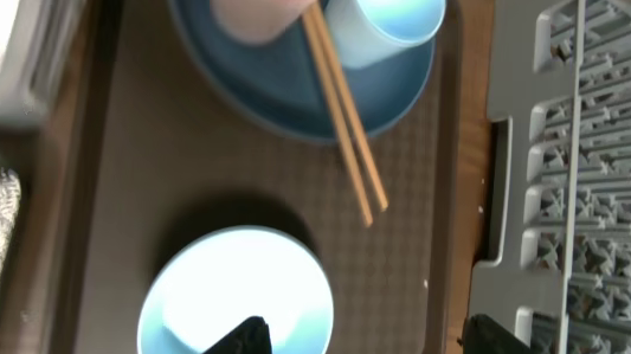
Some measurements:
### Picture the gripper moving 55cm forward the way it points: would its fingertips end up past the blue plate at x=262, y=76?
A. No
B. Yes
B

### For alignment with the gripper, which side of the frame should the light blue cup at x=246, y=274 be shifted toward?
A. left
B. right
B

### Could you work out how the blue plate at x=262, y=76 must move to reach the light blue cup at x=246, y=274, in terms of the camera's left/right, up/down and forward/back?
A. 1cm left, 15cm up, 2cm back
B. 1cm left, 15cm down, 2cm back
B

